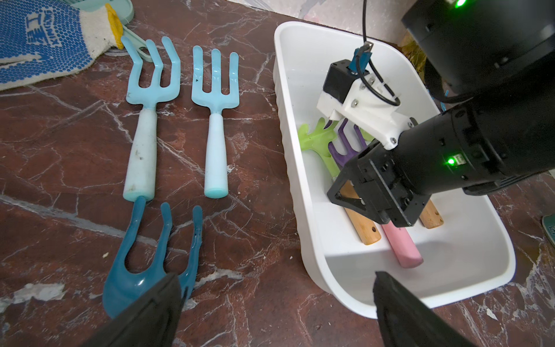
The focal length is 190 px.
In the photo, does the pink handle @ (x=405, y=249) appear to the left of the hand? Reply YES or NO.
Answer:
NO
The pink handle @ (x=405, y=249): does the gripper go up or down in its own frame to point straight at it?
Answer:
down
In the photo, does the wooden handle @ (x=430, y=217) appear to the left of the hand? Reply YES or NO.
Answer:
NO
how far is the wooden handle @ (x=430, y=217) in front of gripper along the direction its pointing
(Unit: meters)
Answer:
0.150m
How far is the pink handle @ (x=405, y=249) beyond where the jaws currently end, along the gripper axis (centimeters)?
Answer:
10.7cm
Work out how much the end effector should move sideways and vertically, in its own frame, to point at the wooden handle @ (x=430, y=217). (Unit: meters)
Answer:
right by 0.213m, then down by 0.085m
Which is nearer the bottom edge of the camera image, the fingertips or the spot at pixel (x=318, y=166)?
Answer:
the fingertips
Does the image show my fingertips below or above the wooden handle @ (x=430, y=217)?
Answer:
below
